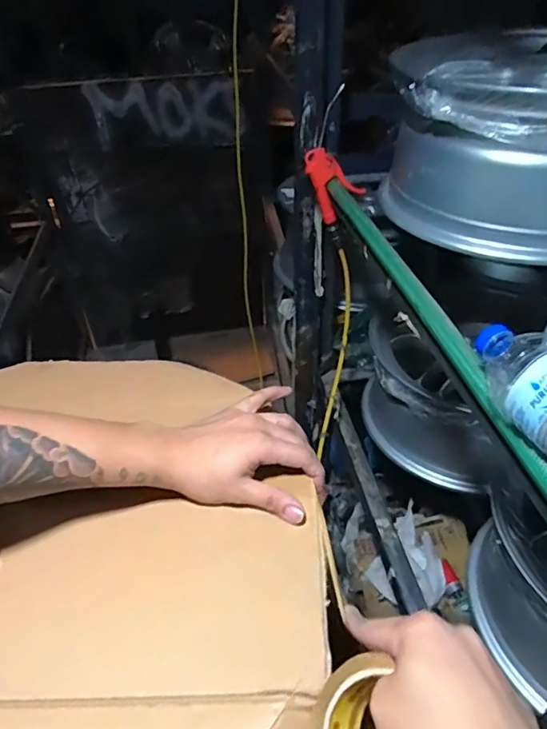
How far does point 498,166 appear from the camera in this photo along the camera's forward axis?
28.00 inches

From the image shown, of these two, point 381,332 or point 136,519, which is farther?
point 381,332

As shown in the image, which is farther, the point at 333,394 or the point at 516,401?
the point at 333,394

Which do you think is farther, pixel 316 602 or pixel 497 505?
pixel 497 505

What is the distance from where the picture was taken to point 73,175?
2.253 meters

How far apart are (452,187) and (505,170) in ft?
0.253

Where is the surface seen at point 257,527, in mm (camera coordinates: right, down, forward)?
(-14, 137, 443)

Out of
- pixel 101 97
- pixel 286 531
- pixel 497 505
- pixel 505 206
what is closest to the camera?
pixel 286 531

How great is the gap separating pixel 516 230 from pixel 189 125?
5.652 feet

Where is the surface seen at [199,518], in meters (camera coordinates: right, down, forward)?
(-0.064, 0.133, 0.456)

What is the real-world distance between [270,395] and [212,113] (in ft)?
6.238

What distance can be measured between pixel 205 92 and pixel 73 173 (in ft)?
2.188

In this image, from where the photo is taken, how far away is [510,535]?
768 mm

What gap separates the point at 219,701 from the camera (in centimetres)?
34.0

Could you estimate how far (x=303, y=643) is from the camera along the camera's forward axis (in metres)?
0.363

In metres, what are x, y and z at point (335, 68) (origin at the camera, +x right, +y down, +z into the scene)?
(0.123, -0.590, 1.048)

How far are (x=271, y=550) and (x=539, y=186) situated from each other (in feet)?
1.956

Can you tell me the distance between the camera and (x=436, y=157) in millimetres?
752

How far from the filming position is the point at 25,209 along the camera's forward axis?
2319mm

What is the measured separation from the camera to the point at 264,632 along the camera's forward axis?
1.225 ft

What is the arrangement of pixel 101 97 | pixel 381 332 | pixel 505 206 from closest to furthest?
pixel 505 206, pixel 381 332, pixel 101 97

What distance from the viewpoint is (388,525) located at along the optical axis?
1.036m

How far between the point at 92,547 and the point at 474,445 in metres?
0.858
